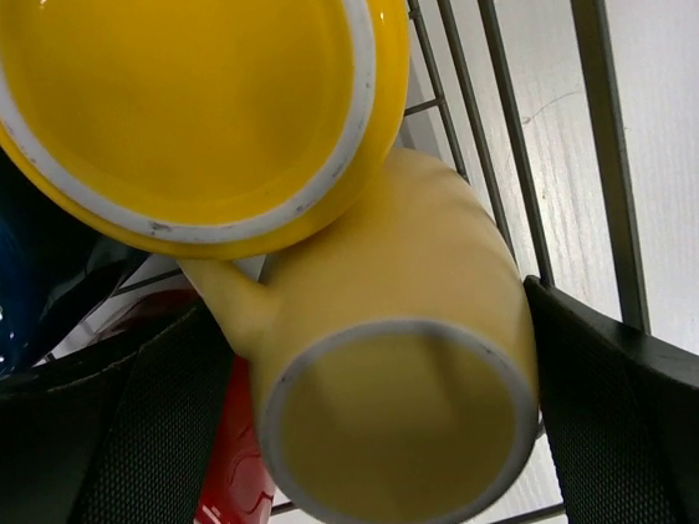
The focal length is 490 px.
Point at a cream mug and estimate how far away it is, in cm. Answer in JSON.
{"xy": [414, 337], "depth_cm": 9.1}
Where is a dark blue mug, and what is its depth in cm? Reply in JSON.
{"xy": [1, 288], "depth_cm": 10.0}
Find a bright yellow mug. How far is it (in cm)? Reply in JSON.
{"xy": [177, 64], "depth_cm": 8.8}
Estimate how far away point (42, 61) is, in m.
0.085
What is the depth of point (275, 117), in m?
0.092
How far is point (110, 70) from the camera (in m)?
0.087
